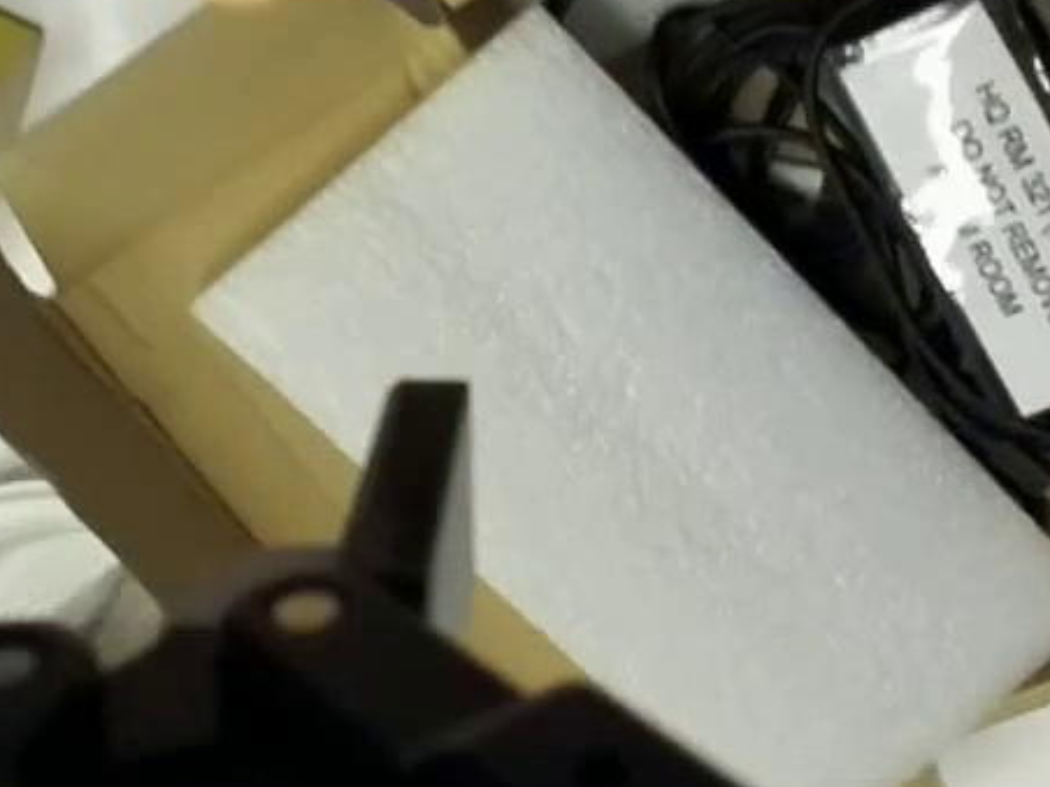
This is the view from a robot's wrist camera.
width of the white foam sheet at (646,432), in cm? Answer in a sentence. In reality, the white foam sheet at (646,432) is 11.2 cm wide.
Please report the distance between the lens and the labelled power adapter at (1013,207). (Unit: cm) Answer in a sentence. The labelled power adapter at (1013,207) lies at roughly 40.2 cm from the camera.
